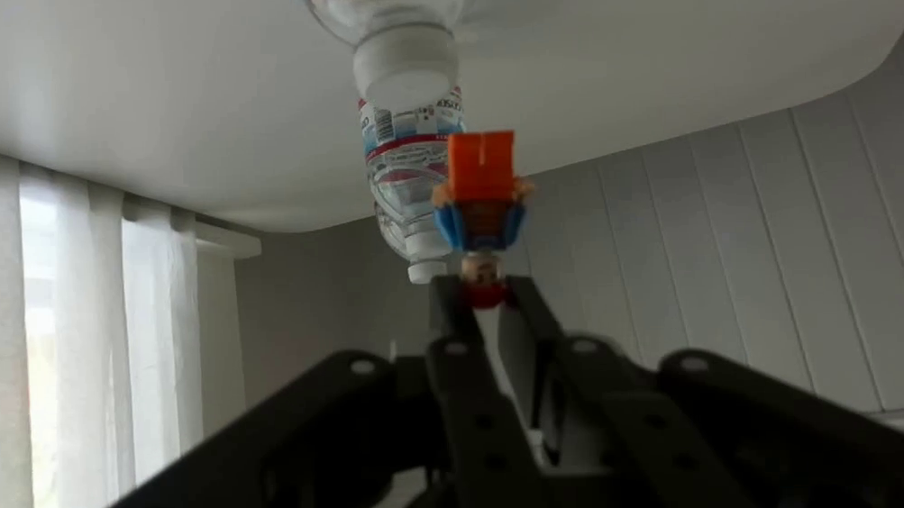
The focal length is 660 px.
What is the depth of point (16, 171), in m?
0.651
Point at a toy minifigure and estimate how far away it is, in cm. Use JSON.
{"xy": [479, 210], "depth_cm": 16.1}
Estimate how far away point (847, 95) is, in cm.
102.1
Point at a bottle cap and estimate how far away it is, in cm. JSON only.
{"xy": [407, 57], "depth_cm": 17.1}
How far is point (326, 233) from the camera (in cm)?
133.4
